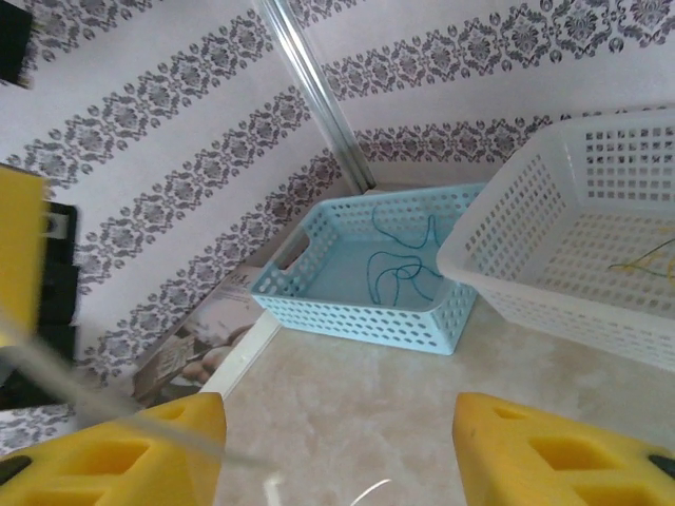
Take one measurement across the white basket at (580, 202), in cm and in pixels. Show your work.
Real size ≈ 22.4 cm
Edge pixels: (446, 240), (666, 240)
Apparent size = 666 − 446 = 220 px
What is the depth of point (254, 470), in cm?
44.6
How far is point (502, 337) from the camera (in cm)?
42.6
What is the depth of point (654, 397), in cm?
32.1
